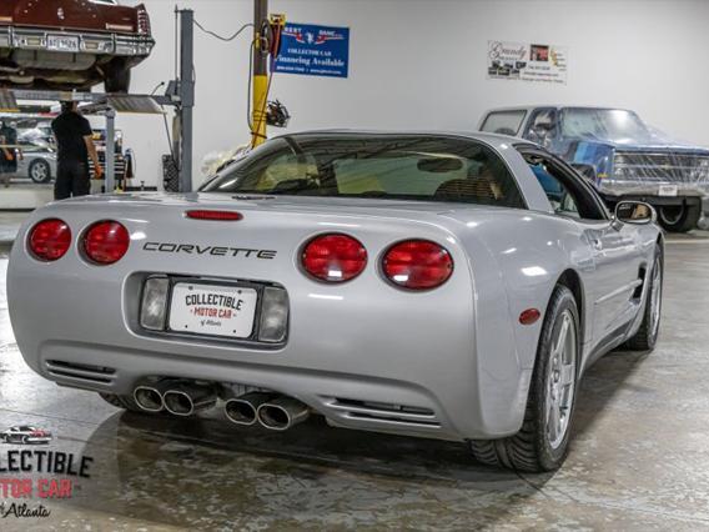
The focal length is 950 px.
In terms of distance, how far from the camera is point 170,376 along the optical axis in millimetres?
2667

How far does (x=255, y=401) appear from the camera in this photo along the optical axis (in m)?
2.59

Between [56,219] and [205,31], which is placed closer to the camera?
[56,219]

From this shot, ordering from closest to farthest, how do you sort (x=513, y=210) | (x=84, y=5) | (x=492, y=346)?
(x=492, y=346), (x=513, y=210), (x=84, y=5)

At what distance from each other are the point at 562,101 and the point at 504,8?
2.17 meters

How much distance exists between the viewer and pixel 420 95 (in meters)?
17.8

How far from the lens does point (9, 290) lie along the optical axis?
285 centimetres

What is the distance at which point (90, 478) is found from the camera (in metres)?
2.76

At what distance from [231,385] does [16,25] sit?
256 inches

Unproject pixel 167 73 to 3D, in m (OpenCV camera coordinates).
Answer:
(-3.13, -3.23, 15.96)

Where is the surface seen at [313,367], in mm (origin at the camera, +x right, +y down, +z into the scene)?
(-106, 265, 2487)

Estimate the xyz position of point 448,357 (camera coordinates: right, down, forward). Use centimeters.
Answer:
(24, 23, 241)

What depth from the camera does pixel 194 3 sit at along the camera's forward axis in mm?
16203

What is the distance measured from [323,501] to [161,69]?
560 inches

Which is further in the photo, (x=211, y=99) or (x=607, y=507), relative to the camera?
(x=211, y=99)

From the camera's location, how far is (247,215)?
263 centimetres

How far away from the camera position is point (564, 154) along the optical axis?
13212 mm

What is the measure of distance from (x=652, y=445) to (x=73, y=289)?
6.64 feet

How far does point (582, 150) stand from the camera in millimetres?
13075

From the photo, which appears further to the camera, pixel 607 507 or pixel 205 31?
pixel 205 31

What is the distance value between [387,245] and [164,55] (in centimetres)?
1434

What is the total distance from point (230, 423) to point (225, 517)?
2.92 ft

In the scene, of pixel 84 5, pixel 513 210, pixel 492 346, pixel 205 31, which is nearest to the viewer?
pixel 492 346
